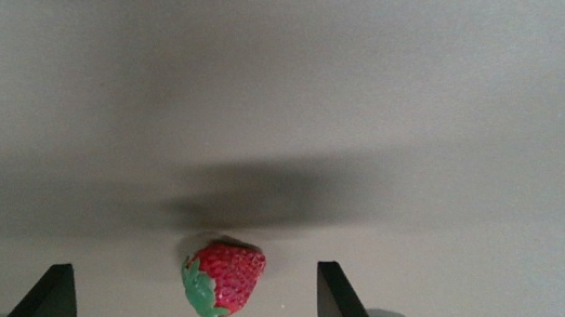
Exceeds 2 cm in width: the strawberry? Return a boolean.
Answer:
true
